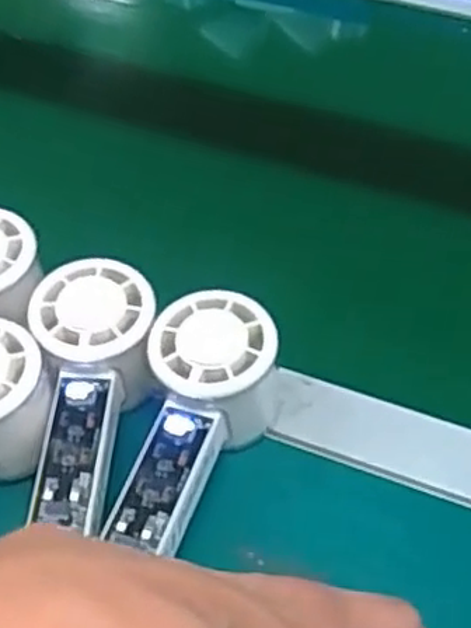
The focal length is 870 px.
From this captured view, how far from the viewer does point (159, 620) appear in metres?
0.212

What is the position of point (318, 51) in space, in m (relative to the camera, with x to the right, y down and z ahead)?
(0.082, -0.253, 0.858)

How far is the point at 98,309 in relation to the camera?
40.7 centimetres

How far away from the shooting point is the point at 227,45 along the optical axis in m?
0.915

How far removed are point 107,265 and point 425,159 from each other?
12.08 inches

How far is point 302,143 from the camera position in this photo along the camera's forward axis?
682mm

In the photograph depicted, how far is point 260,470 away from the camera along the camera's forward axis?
416mm

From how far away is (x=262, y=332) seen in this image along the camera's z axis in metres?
0.392

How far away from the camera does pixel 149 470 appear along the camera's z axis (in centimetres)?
37.6

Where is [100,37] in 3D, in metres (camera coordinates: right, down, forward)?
(-0.148, -0.305, 1.000)

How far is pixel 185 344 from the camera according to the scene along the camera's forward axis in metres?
0.391

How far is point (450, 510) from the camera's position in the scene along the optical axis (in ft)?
1.306

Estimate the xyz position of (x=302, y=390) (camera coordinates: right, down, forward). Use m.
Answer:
(0.034, 0.039, 0.441)
